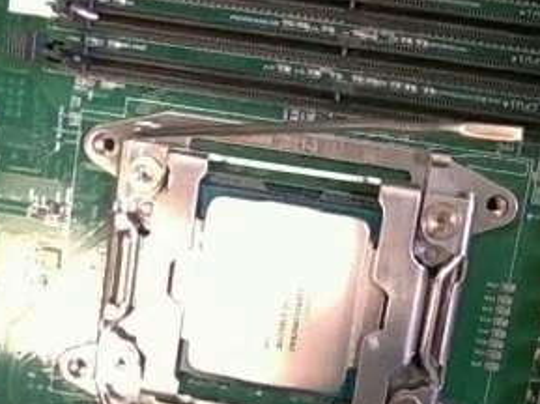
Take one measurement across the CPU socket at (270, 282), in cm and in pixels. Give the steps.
Actual size ≈ 8.3 cm
Edges: (109, 255), (455, 315)
Apparent size = √((455 - 109)² + (315 - 255)²) = 351 px
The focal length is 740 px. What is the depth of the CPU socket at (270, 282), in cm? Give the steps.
Distance = focal length × actual size / apparent size = 740 × 8.3 / 351 = 17.5 cm
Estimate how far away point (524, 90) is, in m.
0.165
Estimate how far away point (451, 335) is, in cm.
17.3
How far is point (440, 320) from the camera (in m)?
0.171
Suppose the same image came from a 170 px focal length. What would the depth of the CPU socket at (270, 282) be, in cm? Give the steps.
Distance = focal length × actual size / apparent size = 170 × 8.3 / 351 = 4.0 cm
